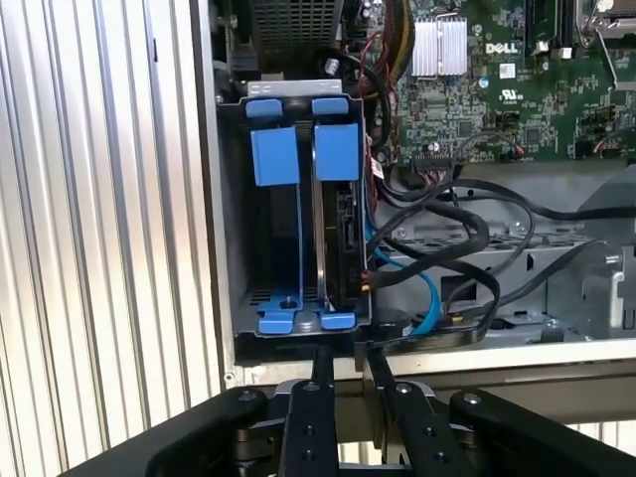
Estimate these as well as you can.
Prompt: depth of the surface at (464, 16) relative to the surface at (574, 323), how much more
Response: 81 mm

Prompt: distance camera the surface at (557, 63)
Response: 323 mm

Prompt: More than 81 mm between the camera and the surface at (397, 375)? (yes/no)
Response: yes

